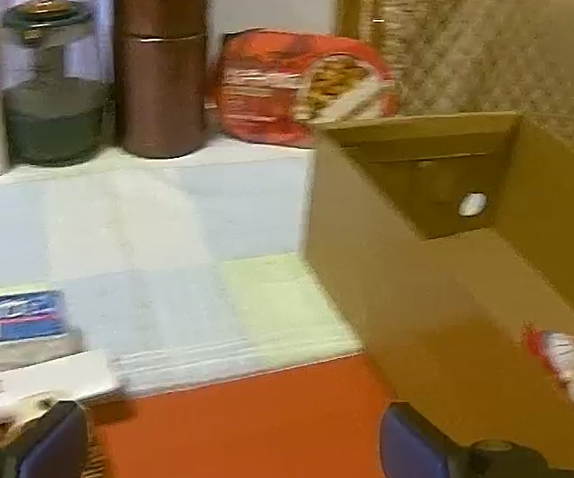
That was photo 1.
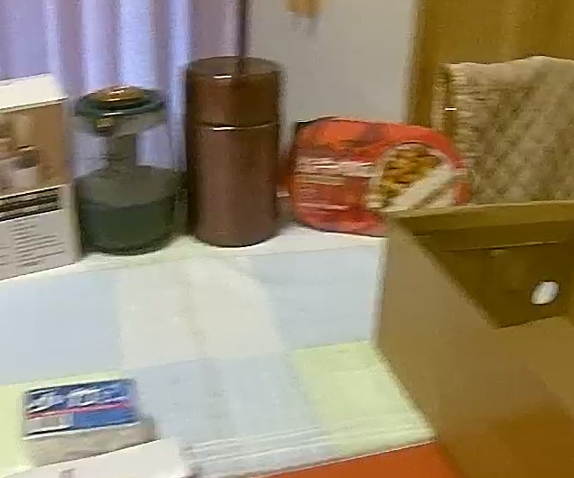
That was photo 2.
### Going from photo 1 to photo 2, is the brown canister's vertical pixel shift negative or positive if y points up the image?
negative

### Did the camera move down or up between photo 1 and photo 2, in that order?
up

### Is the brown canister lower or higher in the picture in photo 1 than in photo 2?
higher

